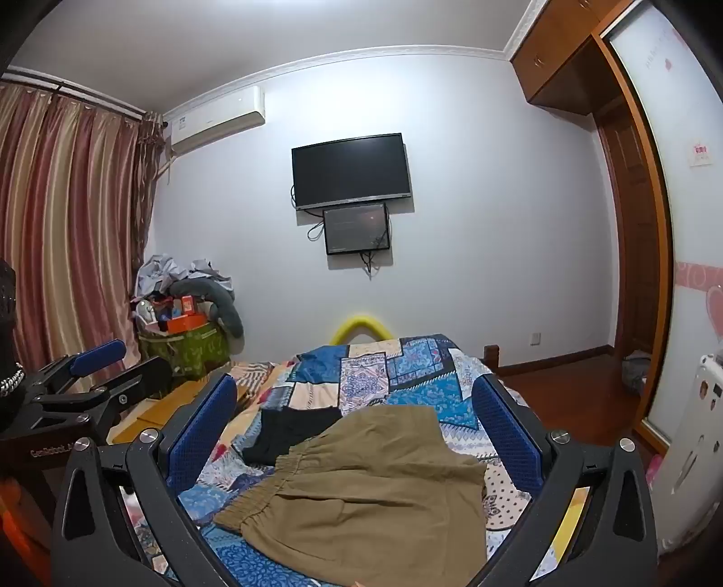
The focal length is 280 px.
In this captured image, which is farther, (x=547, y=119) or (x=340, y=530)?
(x=547, y=119)

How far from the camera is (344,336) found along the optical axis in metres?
1.845

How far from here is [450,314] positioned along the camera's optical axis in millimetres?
1761

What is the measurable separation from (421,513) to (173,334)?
68.11 inches

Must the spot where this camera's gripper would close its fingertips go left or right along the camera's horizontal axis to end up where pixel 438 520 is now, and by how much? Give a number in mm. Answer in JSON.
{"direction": "right", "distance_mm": 114}

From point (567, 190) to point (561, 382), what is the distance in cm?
139.6

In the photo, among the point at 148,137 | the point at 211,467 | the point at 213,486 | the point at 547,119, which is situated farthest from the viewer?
the point at 148,137

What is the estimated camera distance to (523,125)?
1.462 metres

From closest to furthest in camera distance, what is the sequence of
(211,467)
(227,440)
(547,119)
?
(211,467), (227,440), (547,119)

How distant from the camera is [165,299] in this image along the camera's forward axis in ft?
5.613

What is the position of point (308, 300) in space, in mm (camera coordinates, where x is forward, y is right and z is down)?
(1847, -302, 6)

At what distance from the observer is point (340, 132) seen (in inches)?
64.23

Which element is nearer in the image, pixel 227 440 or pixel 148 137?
pixel 227 440

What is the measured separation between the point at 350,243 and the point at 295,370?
0.911m

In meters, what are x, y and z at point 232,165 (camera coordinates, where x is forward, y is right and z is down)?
(1.753, -0.891, -0.993)

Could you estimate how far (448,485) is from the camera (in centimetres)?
37.6

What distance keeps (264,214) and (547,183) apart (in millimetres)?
2034

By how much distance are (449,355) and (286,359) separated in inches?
52.56

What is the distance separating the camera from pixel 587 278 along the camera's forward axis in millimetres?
1598

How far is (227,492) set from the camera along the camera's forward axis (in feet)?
1.392

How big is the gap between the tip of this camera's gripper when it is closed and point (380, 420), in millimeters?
473

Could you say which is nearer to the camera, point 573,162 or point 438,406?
point 438,406

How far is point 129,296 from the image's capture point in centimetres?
157.5

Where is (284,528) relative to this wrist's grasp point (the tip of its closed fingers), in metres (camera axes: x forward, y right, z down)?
(0.140, -0.093, 0.266)

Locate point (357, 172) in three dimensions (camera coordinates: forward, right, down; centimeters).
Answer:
(159.9, 2.1, -78.8)

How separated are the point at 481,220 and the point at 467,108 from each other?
0.831m

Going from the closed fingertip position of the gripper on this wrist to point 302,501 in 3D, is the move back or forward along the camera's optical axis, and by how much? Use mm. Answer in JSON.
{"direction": "forward", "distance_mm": 191}
